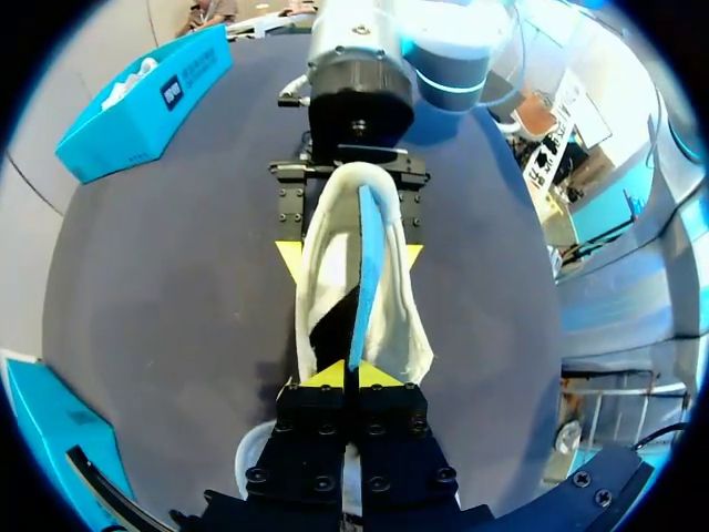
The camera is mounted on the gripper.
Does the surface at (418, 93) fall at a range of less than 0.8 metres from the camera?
Yes
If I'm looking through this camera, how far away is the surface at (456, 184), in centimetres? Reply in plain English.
Relative to the camera, the surface at (456, 184) sits at a depth of 29.1 centimetres.
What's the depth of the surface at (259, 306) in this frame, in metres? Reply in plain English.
The surface at (259, 306) has a depth from the camera of 0.211 metres.
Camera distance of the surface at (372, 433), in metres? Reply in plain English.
Along the camera's viewing axis, the surface at (372, 433) is 0.063 metres out.
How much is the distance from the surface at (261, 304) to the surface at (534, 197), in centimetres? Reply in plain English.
A string stretched from the surface at (261, 304) to the surface at (534, 197) would measure 198.7 centimetres.
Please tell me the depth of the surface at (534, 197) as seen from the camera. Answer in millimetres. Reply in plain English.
The surface at (534, 197) lies at roughly 1357 millimetres from the camera.
